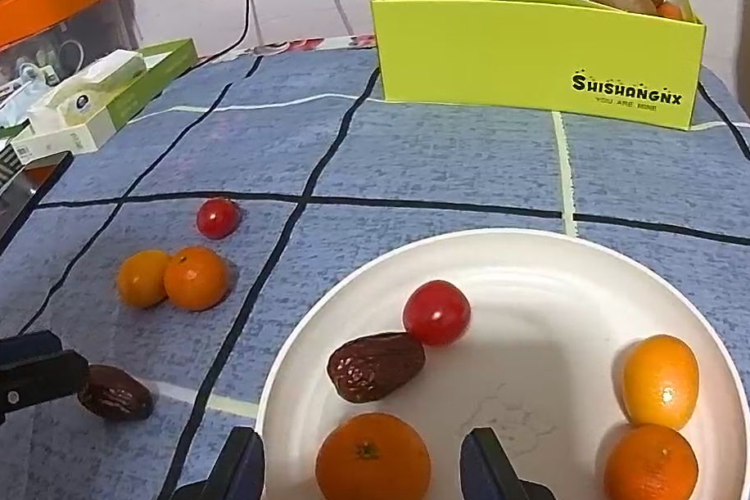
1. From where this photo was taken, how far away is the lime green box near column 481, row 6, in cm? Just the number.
32.1
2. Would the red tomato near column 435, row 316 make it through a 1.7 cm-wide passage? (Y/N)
N.
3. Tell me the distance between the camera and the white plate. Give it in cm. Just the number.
22.7
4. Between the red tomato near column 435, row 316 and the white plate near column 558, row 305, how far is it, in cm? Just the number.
6.4
